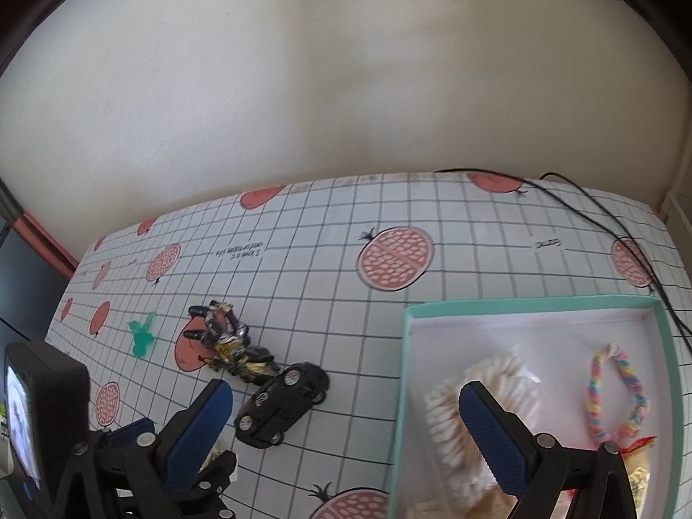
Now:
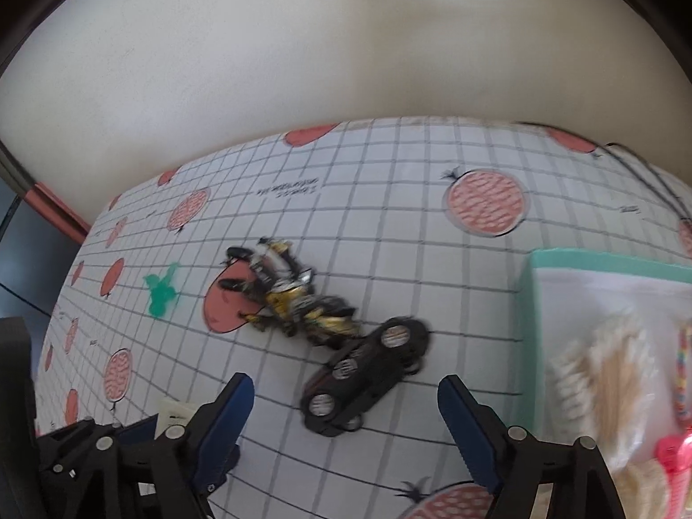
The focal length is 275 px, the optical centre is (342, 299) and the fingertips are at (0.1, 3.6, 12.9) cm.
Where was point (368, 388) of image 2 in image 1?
[278, 413]
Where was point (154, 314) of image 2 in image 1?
[136, 354]
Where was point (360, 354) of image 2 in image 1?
[272, 389]
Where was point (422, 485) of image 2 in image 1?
[327, 488]
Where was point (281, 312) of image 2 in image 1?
[225, 358]
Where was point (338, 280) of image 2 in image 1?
[270, 332]
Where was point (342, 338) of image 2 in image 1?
[265, 377]
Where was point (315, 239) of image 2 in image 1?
[255, 298]
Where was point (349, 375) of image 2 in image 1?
[262, 403]
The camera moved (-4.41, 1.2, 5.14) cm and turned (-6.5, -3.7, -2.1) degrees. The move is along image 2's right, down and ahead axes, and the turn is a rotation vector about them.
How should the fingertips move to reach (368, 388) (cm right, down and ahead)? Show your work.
Same point in image 1: (278, 413)
Lens distortion: too large to triangulate
Depth ≈ 11.9 cm
Right of the camera ≈ 1.2 cm
Down from the camera ≈ 4.0 cm
Offset = (right, down, depth) - fingertips = (1.2, 4.0, 11.9) - (0.1, 3.6, 12.9) = (1.1, 0.4, -1.0) cm
Would closing now pinch that exact spot? yes
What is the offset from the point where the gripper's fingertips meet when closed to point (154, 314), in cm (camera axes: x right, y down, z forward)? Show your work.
Same point in image 1: (136, 354)
Lens distortion: too large to triangulate
Depth ≈ 21.7 cm
Right of the camera ≈ -18.0 cm
Down from the camera ≈ 1.4 cm
Offset = (right, down, depth) - fingertips = (-18.0, 1.4, 21.7) - (0.1, 3.6, 12.9) = (-18.1, -2.2, 8.8) cm
Would closing now pinch that exact spot? no
